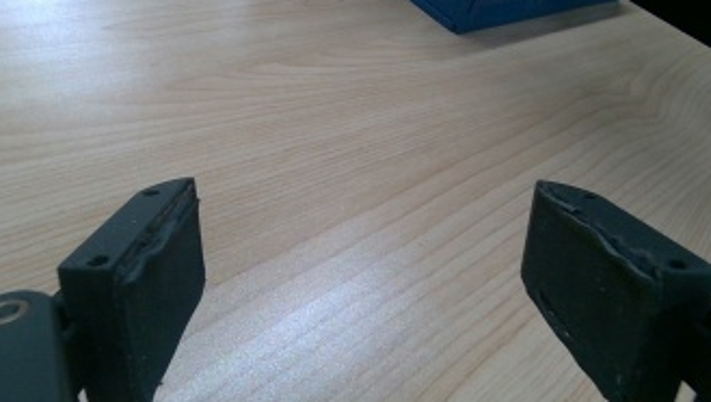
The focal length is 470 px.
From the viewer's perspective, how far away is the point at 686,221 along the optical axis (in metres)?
0.252

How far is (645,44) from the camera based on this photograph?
0.408m

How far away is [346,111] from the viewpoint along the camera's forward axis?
0.240 metres

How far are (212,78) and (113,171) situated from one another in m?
0.075

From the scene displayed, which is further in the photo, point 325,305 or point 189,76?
point 189,76

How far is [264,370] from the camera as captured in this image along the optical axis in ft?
0.469

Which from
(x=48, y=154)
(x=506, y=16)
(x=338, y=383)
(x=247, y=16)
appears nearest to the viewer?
(x=338, y=383)

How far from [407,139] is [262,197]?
0.280 feet

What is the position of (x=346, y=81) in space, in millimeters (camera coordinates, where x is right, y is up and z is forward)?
(-5, 65, 259)

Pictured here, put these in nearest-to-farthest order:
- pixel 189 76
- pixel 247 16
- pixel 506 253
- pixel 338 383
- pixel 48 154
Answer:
pixel 338 383 → pixel 48 154 → pixel 506 253 → pixel 189 76 → pixel 247 16

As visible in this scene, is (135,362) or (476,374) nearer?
(135,362)

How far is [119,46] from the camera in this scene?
0.751 ft

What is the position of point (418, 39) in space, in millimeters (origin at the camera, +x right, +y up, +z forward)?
(40, 105, 311)

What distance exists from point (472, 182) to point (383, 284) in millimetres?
80

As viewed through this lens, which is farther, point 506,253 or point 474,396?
point 506,253

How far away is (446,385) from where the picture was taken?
0.155 meters

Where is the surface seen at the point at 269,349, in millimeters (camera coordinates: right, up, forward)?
(-28, -47, 148)

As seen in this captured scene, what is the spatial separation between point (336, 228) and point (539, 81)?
202 millimetres

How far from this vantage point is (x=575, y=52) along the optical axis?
1.187ft

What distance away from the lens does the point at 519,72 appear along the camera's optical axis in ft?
1.038

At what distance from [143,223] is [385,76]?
21.2 cm

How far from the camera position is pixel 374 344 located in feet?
0.520

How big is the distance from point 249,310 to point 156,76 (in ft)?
0.428
